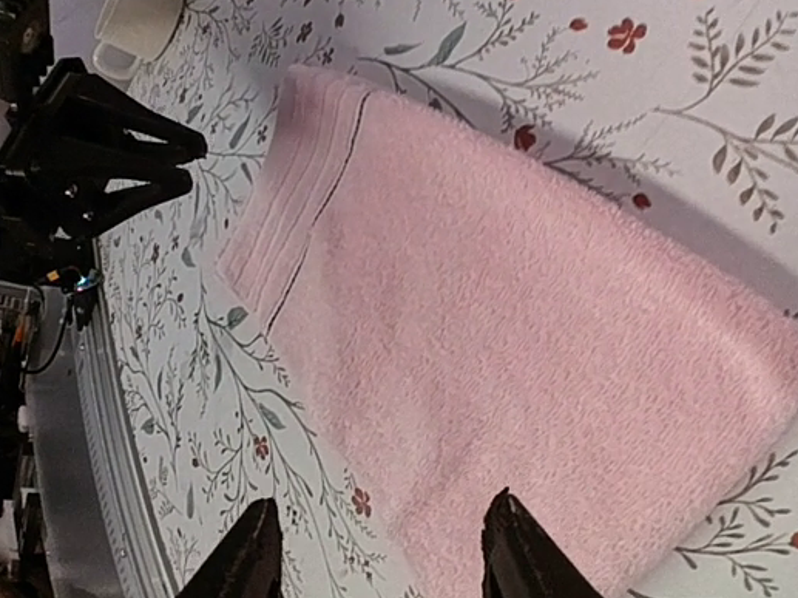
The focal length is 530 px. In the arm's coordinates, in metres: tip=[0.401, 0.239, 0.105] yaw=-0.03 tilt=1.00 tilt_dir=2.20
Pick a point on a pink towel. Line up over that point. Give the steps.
Pink towel: at (485, 331)
Where the gripper would land: (567, 463)
Offset right in the image ≈ -0.030 m
Offset up in the image ≈ 0.048 m
Image right, in the arm's axes = (cos(yaw), sin(yaw)) = (cos(-0.03), sin(-0.03)) = (1.000, -0.030)
Image up, in the arm's axes = (-sin(yaw), cos(yaw)) = (0.030, 1.000)
Move = offset right × image right + offset up × image up = -0.030 × (1.000, -0.030) + 0.048 × (0.030, 1.000) = (-0.029, 0.049) m
New position = tip + move = (0.401, 0.239) + (-0.029, 0.049) = (0.372, 0.288) m
Length of the move = √((-0.029)² + 0.049²) = 0.057 m
Lined up before moving (within 0.02 m)? 0.057 ≥ 0.02, so no
